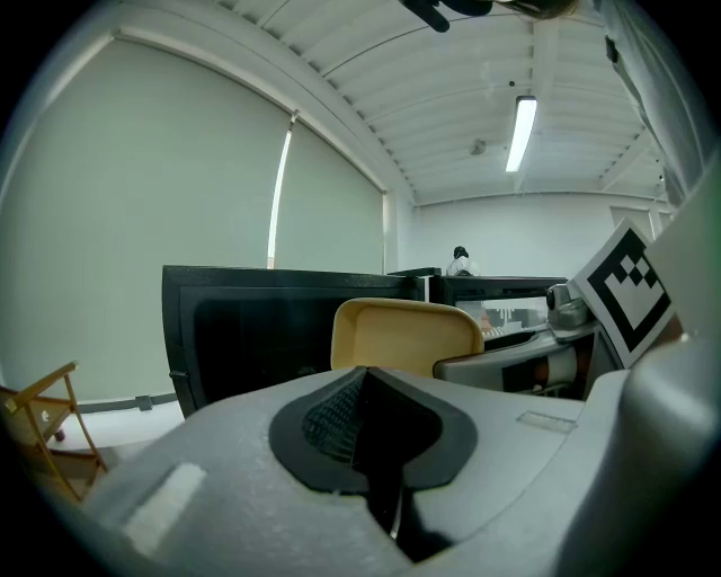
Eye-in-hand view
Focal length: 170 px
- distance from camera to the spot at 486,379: 0.1 m
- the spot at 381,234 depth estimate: 2.5 m
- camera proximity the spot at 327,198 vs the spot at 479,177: The spot at 327,198
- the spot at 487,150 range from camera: 1.7 m
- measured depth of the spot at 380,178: 2.2 m
